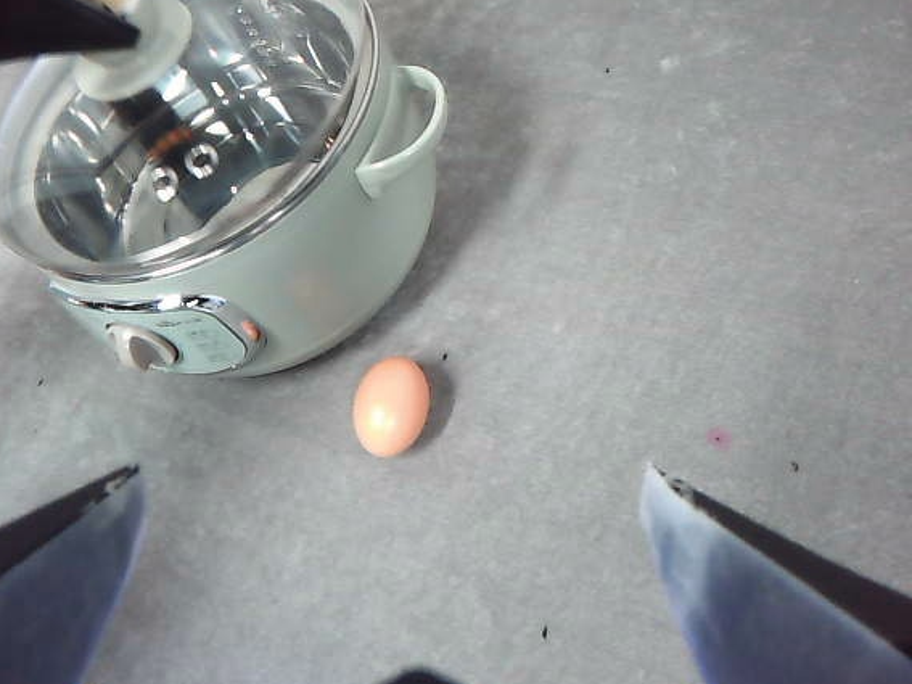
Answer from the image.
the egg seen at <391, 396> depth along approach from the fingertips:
246 mm
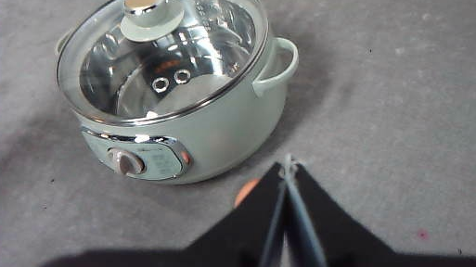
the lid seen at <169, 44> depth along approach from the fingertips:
399 mm
